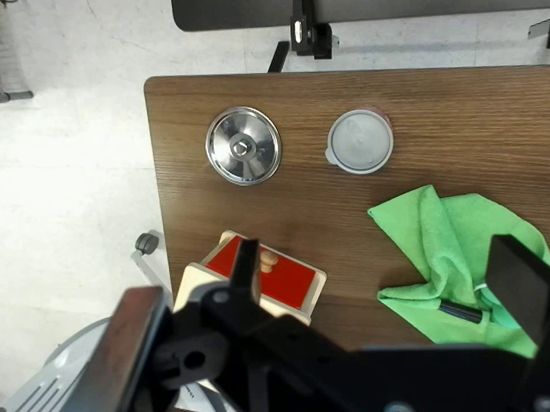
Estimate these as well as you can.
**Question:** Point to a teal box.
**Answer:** No teal box in view, so I can't say.

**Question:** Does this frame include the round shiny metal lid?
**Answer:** Yes.

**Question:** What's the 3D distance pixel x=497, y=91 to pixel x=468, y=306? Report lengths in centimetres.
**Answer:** Roughly 25.3 cm.

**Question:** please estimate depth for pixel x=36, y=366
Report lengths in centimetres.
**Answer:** Approximately 203.6 cm.

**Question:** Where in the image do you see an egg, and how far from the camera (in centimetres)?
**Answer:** I can't answer that: there isn't an egg in the photo.

